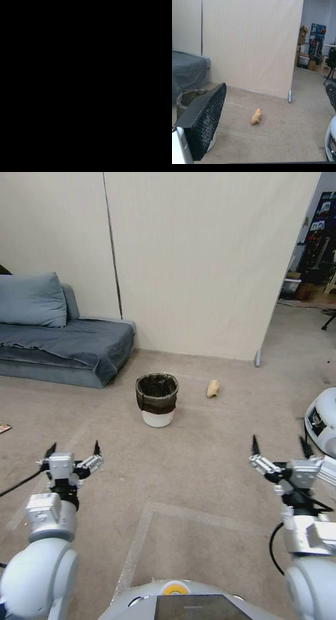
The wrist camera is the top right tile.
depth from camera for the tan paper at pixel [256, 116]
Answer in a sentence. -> The range from the camera to the tan paper at pixel [256, 116] is 1.11 meters.
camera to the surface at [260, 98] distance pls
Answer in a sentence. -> The distance from the camera to the surface at [260, 98] is 1.59 meters.
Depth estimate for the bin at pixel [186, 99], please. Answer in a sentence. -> From where the picture was taken, the bin at pixel [186, 99] is about 0.83 meters away.
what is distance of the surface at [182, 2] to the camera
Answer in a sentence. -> Relative to the camera, the surface at [182, 2] sits at a depth of 1.68 meters.
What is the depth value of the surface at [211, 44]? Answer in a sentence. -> From the lens, the surface at [211, 44] is about 1.74 meters away.
